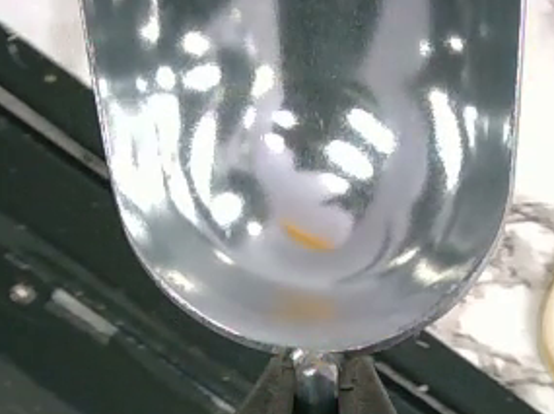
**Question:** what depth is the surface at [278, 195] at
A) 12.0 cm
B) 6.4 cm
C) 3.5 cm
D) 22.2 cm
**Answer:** A

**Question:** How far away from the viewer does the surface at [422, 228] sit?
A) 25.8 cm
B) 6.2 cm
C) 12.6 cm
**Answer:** C

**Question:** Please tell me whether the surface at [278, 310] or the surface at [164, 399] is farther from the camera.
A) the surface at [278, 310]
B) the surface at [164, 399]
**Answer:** B

